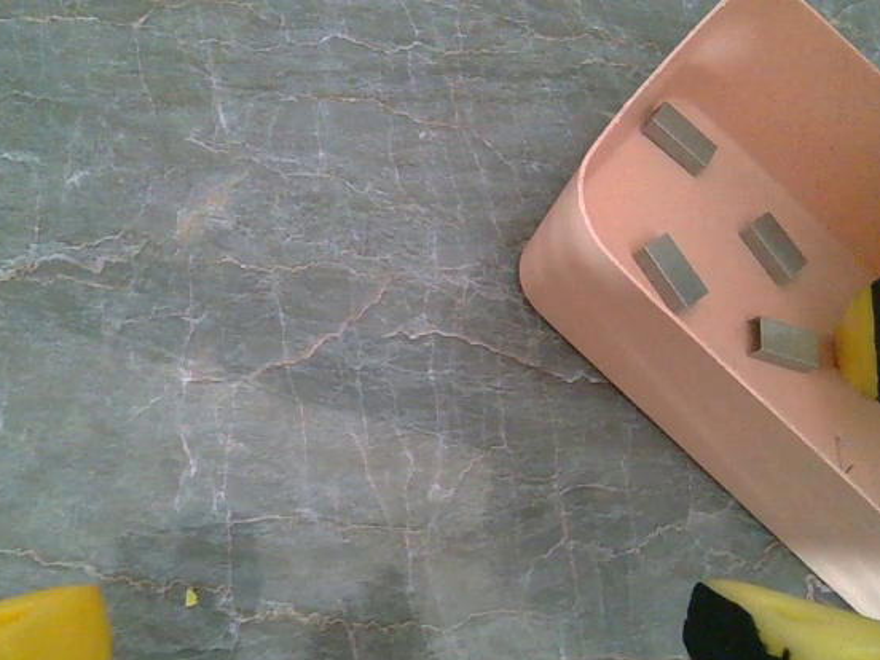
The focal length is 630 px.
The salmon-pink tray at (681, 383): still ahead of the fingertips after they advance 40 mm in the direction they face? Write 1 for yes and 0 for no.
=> 1
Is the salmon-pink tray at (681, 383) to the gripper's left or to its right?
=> Hmm, right.
